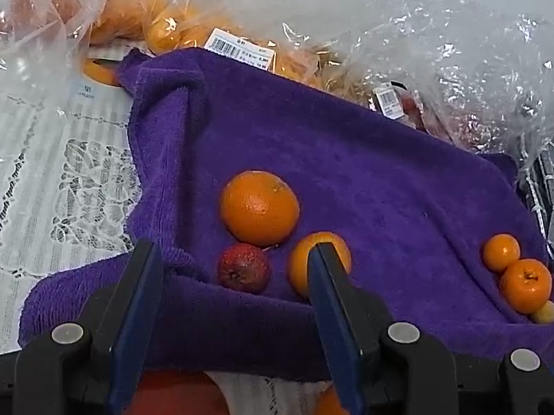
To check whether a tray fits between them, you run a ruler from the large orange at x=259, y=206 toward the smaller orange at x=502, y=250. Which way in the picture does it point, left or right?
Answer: right
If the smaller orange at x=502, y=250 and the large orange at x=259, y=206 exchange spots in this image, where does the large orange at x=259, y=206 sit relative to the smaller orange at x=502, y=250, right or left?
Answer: right
